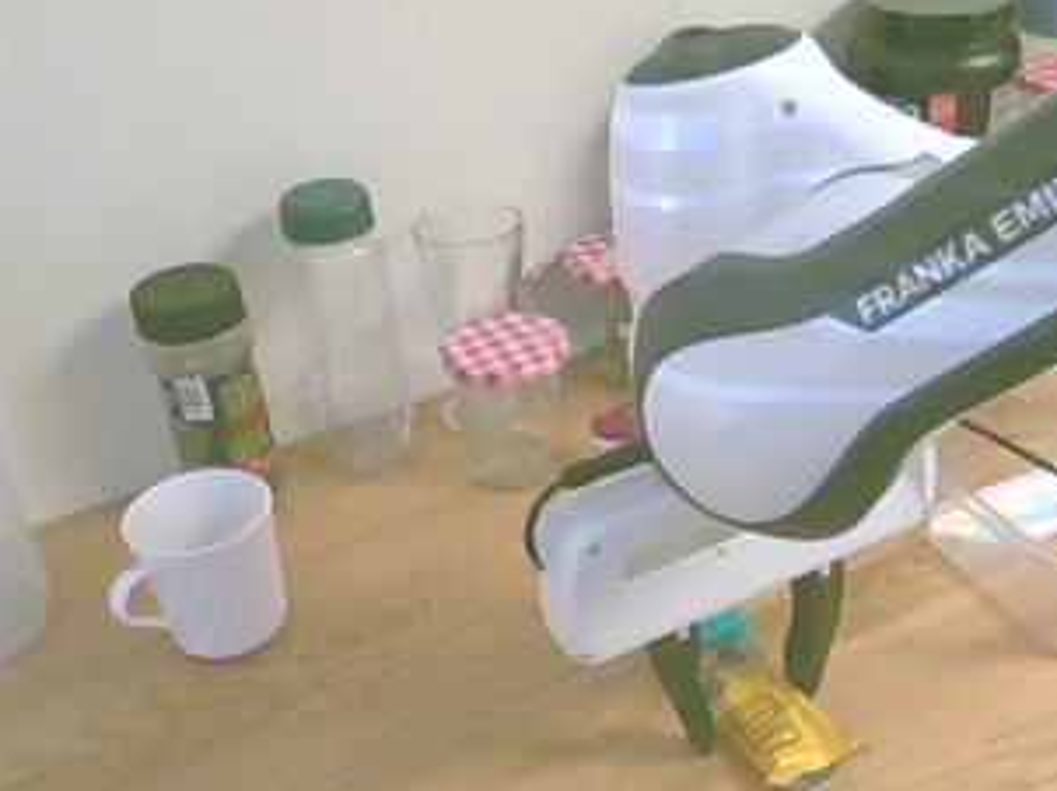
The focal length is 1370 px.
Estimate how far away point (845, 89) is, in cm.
49.1
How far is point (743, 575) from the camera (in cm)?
63.3
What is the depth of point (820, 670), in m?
0.705
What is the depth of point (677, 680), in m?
0.659
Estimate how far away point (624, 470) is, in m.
0.586
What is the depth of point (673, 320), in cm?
43.2
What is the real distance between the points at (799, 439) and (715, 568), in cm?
21.3
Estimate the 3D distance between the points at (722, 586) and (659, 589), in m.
0.034
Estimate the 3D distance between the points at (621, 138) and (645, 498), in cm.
15.2
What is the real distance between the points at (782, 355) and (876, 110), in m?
0.136
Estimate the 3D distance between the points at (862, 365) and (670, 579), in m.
0.233
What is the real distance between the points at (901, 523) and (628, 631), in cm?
15.0
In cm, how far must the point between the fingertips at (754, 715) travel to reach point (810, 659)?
4.3
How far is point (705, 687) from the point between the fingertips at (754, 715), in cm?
5.7
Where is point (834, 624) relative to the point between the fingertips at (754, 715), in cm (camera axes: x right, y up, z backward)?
3.8, 4.9, 2.4
